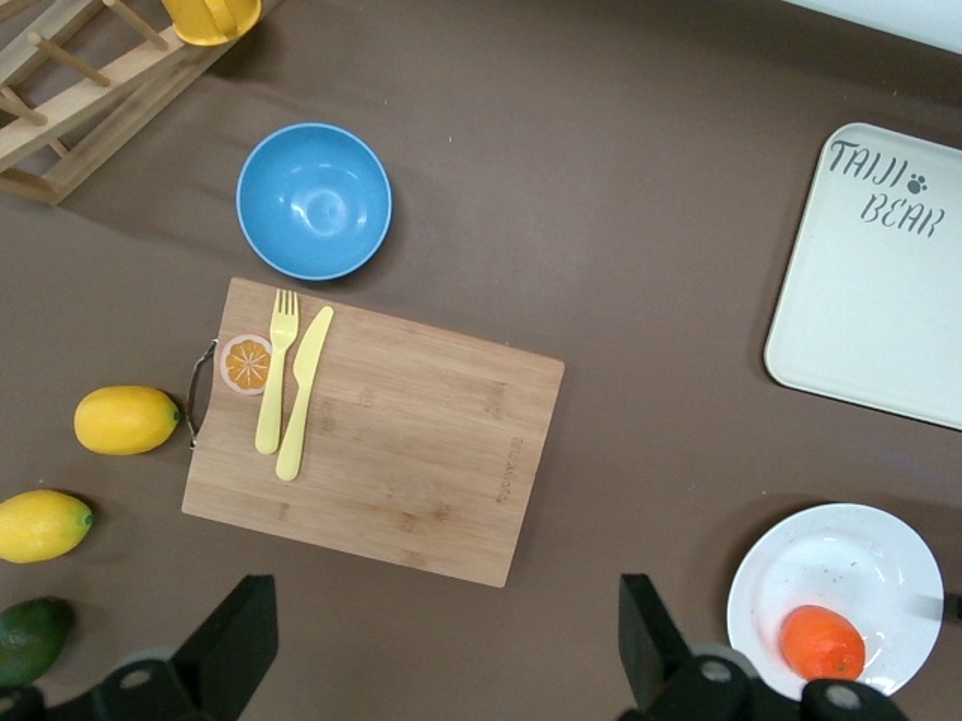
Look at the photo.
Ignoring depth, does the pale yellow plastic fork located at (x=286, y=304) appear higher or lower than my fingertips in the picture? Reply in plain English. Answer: In the picture, the pale yellow plastic fork located at (x=286, y=304) appears higher than the fingertips.
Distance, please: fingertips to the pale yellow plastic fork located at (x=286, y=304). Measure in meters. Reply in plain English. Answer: The gap between the jaw tips and the pale yellow plastic fork located at (x=286, y=304) is about 0.440 meters.
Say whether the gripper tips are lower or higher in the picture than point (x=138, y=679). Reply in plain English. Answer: The gripper tips are higher in the picture.
